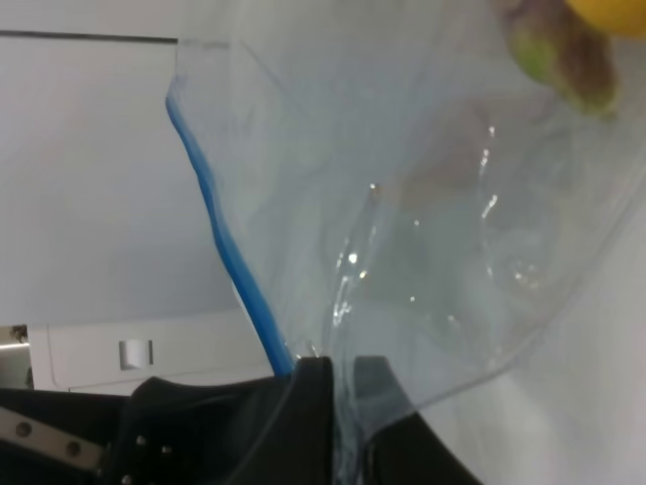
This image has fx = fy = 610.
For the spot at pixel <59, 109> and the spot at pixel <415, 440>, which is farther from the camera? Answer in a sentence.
The spot at pixel <59, 109> is the farther one.
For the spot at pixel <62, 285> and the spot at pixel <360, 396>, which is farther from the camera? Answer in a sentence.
The spot at pixel <62, 285> is the farther one.
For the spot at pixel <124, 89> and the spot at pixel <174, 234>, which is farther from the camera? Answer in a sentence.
The spot at pixel <174, 234> is the farther one.
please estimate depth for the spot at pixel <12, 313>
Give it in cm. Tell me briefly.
82.3 cm, roughly.
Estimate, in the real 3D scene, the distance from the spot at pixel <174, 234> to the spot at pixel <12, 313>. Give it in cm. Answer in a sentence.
It's about 24.1 cm.
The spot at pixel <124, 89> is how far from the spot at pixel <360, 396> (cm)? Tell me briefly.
Around 65.1 cm, point to point.
